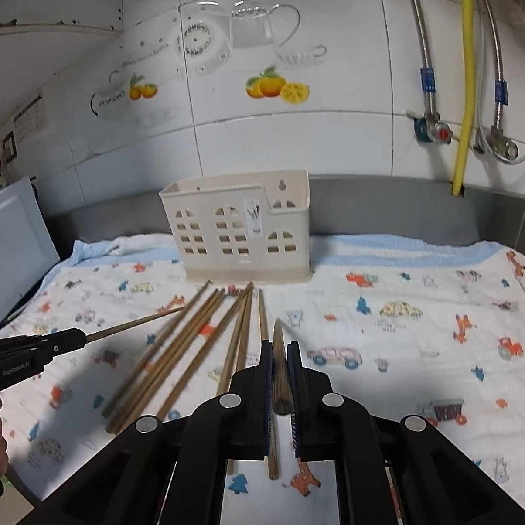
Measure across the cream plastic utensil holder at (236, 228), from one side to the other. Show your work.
True size: about 15.1 cm
Edge pixels: (233, 174), (239, 280)
Size in pixels = sqrt((239 - 233)^2 + (280 - 174)^2) = 106 px
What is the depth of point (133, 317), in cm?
34.2
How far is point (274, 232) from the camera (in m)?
0.33
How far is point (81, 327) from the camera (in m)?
0.33
